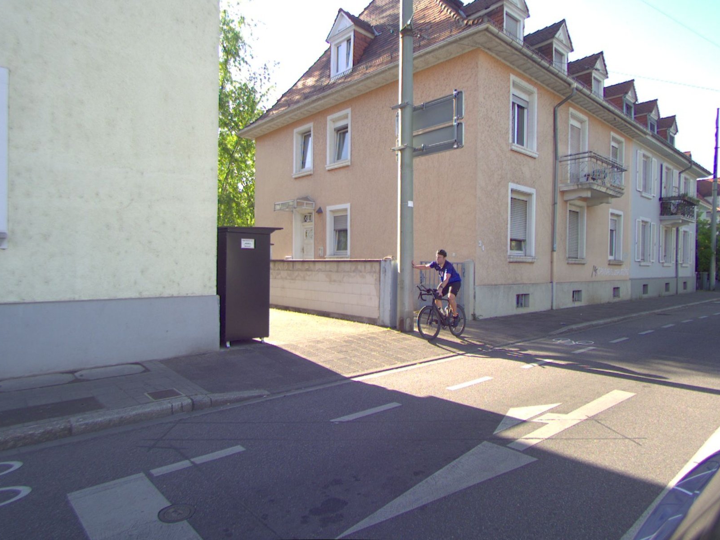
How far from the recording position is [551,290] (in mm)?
15412

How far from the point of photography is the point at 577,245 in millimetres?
17478

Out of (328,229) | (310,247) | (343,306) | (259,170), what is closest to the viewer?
(343,306)

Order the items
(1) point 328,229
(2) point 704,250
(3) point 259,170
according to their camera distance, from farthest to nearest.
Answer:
(2) point 704,250
(3) point 259,170
(1) point 328,229

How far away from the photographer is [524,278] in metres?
14.2

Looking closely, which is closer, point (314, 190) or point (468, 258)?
point (468, 258)

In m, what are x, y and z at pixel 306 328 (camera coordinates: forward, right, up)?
(9.38, -1.14, -1.19)

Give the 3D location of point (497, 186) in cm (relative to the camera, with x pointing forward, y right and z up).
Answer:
(1301, 387, 229)

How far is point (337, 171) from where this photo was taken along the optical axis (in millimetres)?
16413

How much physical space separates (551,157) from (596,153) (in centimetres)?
138

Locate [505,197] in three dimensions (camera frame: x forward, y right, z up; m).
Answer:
(13.33, 4.20, 2.02)

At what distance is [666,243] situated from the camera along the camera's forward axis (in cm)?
2473

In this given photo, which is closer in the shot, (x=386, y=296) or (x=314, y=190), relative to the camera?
(x=386, y=296)

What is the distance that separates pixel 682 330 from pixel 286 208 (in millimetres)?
13560

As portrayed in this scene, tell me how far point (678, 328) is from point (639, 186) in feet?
39.5

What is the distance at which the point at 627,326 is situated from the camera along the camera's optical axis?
1233 centimetres

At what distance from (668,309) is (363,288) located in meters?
12.7

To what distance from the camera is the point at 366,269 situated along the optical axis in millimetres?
10519

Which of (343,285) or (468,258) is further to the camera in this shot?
(468,258)

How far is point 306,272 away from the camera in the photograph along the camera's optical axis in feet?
40.2

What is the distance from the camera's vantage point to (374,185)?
15.1 metres

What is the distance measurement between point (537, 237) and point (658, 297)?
11.0 m

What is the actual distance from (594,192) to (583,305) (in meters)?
4.09
